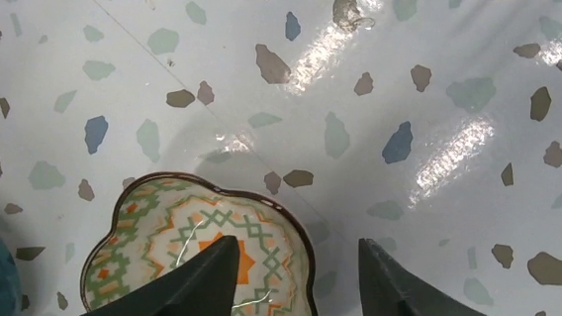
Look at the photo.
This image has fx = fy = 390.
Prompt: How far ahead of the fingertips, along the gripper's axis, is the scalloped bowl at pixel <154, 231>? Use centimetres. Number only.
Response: 2

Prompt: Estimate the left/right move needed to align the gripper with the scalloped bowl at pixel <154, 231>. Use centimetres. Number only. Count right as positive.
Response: -7

